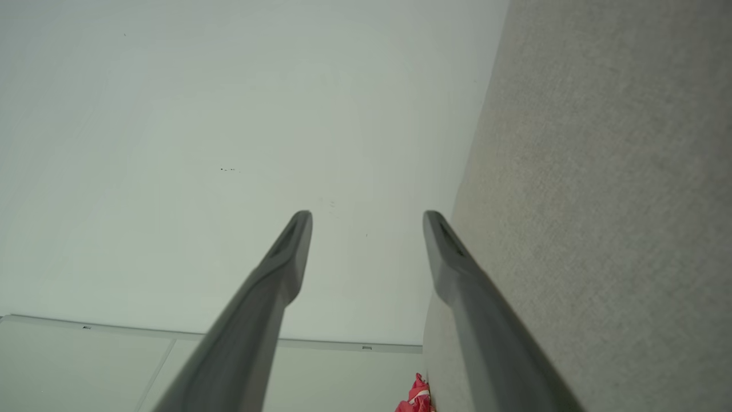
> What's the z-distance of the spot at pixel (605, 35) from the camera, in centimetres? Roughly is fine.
16 centimetres
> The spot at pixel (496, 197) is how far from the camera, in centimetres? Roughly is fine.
30 centimetres
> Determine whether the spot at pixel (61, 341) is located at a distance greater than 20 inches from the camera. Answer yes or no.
yes
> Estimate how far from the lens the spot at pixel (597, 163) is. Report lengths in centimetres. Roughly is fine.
17 centimetres
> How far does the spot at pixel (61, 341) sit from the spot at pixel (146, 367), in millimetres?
358 millimetres
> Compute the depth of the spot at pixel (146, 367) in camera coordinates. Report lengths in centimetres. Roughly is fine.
89 centimetres
